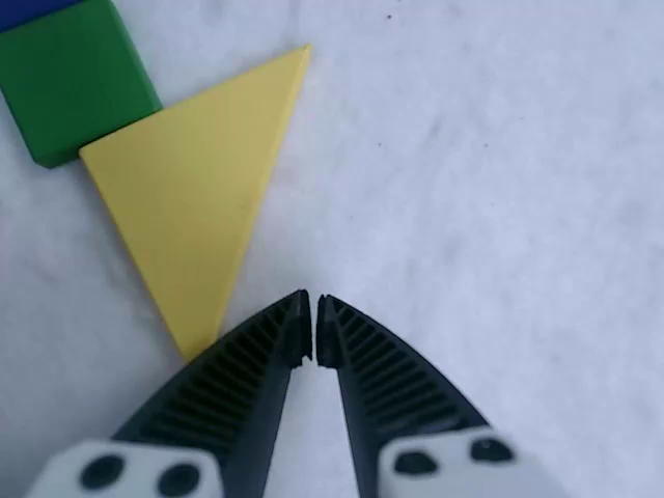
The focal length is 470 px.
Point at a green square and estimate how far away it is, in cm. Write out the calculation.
Position in the image: (75, 82)
Opposite edges: (9, 108), (135, 50)
Size in pixels = sqrt((135 - 9)^2 + (108 - 50)^2) = 139 px
True size: about 3.9 cm
Depth = focal length * true size / size in pixels = 470 * 3.9 / 139 = 13.2 cm
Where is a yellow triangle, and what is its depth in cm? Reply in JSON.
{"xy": [181, 176], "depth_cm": 13.5}
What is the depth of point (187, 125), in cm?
13.7
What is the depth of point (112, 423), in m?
0.132
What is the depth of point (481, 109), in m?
0.145
